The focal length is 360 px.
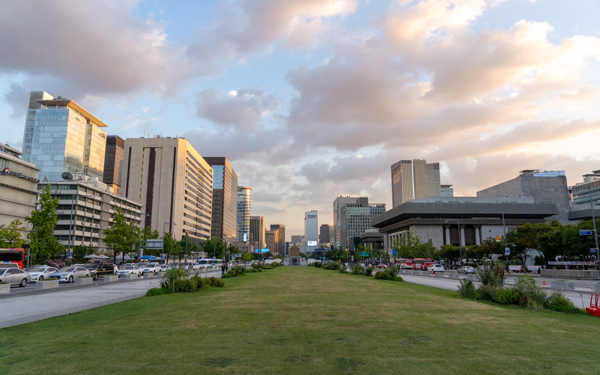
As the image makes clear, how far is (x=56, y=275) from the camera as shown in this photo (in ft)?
124

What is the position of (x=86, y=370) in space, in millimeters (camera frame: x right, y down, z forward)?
(-4333, 3724, 7355)

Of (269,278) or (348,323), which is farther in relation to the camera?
(269,278)

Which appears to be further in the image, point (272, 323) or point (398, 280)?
point (398, 280)

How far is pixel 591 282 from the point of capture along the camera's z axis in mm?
38344

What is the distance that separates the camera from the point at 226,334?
10.9 metres

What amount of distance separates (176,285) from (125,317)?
11.5m

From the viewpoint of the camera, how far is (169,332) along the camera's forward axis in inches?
439

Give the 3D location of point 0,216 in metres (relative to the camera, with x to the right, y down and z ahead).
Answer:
(-62.94, 6.05, 76.12)

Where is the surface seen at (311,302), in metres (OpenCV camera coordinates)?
(0.61, 5.92, 18.69)

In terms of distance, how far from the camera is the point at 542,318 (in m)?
14.3

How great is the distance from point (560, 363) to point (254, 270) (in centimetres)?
6298

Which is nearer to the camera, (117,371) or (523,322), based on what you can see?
(117,371)

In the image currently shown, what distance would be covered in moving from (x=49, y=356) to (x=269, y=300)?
39.3 feet

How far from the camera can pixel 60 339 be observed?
1022cm

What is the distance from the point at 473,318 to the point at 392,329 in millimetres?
4564

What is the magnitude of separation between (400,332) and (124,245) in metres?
72.6

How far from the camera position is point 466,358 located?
837 centimetres

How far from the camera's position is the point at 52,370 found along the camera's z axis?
7352mm

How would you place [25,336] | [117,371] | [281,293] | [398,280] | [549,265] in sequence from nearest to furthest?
[117,371]
[25,336]
[281,293]
[398,280]
[549,265]

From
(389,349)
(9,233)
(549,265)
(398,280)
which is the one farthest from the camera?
(549,265)

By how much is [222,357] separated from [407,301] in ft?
45.7

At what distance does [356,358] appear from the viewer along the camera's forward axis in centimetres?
831
